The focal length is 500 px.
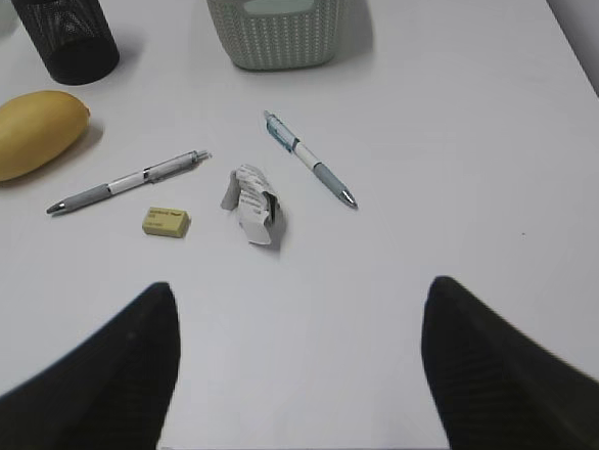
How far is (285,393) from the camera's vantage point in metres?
0.338

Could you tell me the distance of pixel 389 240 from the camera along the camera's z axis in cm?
40.4

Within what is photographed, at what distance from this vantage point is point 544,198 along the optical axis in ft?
1.379

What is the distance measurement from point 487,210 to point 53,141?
0.388 m

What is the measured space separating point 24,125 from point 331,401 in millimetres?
350

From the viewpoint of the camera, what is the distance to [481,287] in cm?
37.5

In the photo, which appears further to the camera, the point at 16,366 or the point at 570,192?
the point at 570,192

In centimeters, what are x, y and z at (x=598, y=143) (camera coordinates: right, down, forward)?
(27.1, -7.4, 45.3)

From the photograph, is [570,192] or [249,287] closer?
[249,287]

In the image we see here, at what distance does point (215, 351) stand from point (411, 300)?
14.7cm

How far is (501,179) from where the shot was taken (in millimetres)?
436

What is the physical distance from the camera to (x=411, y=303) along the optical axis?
37.1 centimetres

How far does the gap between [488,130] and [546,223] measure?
4.41 inches

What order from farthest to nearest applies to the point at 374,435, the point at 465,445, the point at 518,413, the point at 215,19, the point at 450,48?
the point at 450,48, the point at 215,19, the point at 374,435, the point at 465,445, the point at 518,413

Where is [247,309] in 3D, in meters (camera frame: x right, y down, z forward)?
(-0.038, 0.063, 0.377)

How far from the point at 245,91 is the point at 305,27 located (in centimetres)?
9.0

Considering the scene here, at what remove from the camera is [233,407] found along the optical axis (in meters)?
0.335

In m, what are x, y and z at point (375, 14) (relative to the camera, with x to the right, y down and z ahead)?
(0.091, -0.251, 0.594)

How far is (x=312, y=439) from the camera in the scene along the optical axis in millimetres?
321

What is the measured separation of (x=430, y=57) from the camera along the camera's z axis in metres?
0.540

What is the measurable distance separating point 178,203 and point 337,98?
0.195 m

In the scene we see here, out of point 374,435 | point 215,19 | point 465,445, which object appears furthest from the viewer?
point 215,19

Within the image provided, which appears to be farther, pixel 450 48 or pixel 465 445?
pixel 450 48
